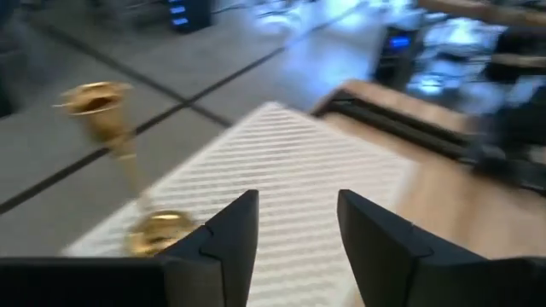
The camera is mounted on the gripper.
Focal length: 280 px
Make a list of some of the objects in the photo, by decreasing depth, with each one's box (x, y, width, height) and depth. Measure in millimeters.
black electronic device: [373, 26, 44, 60]; 2289 mm
black metal rail: [313, 90, 157, 70]; 613 mm
white striped mat: [64, 102, 350, 205]; 356 mm

